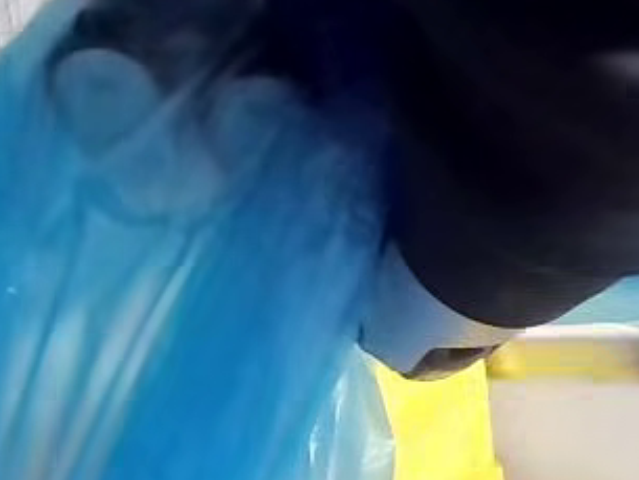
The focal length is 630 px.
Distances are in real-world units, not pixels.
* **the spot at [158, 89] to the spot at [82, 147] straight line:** 0.016 m.
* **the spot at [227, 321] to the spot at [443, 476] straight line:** 0.343 m.
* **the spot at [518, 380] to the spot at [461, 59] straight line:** 0.440 m.
